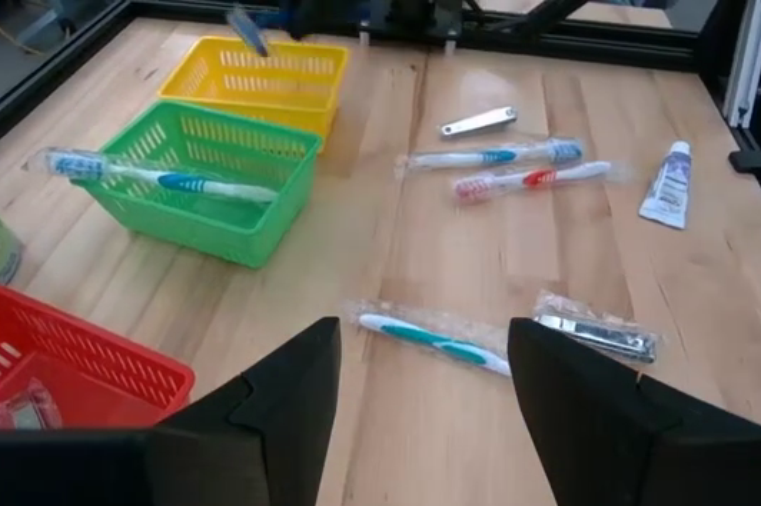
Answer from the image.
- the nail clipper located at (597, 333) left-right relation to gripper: right
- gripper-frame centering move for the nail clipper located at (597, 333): 13.3cm right, 9.8cm down
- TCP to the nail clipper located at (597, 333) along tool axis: 18.3cm
